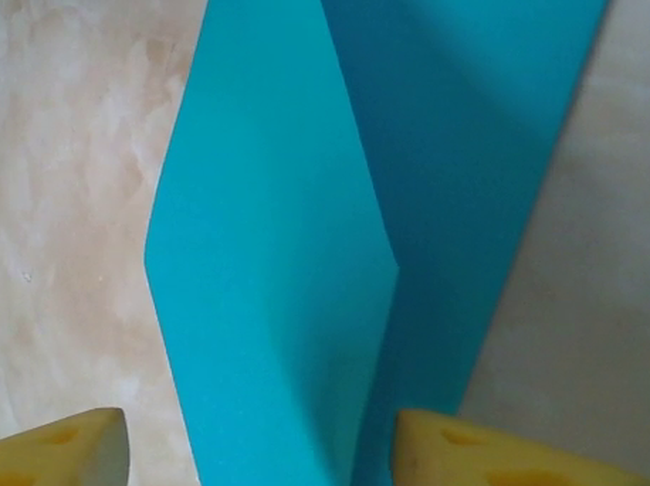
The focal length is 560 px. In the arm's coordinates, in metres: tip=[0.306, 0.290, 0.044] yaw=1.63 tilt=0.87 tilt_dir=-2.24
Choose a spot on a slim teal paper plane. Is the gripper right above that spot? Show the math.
Slim teal paper plane: pixel (388, 65)
Going straight down, the gripper lands at: (343, 409)
Offset right in the image ≈ 0.011 m
Offset up in the image ≈ 0.068 m
Image right, in the arm's axes = (cos(yaw), sin(yaw)) = (cos(1.63), sin(1.63)) = (-0.059, 0.998)
Image up, in the arm's axes = (-sin(yaw), cos(yaw)) = (-0.998, -0.059)
Move = offset right · image right + offset up · image up = 0.011 · (-0.059, 0.998) + 0.068 · (-0.998, -0.059) = (-0.069, 0.007) m
New position = tip + move = (0.306, 0.290) + (-0.069, 0.007) = (0.237, 0.297) m
Length of the move = √((-0.069)² + 0.007²) = 0.069 m
Lined up (within 0.02 m)? 0.069 ≥ 0.02, so no
